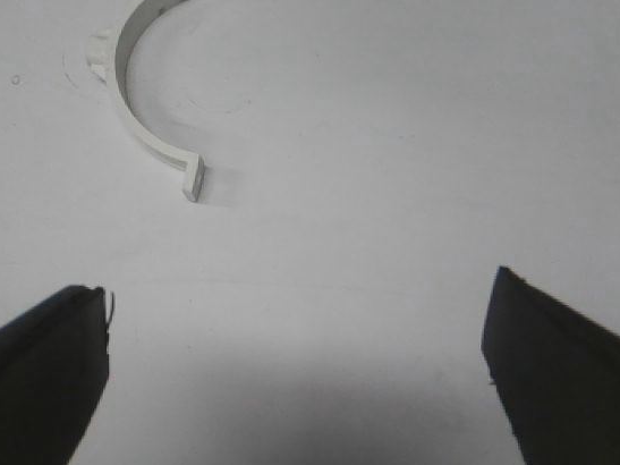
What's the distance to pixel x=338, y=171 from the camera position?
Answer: approximately 306 millimeters
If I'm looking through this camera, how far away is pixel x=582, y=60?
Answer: approximately 328 millimeters
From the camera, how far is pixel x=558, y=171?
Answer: approximately 312 millimeters
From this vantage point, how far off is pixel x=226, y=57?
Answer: approximately 319 millimeters
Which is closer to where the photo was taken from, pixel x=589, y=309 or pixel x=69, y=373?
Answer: pixel x=69, y=373
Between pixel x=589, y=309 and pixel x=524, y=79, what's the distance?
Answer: approximately 132 millimeters
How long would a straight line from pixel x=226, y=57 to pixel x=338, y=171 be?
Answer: approximately 95 millimeters
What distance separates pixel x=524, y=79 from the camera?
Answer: approximately 324 millimeters
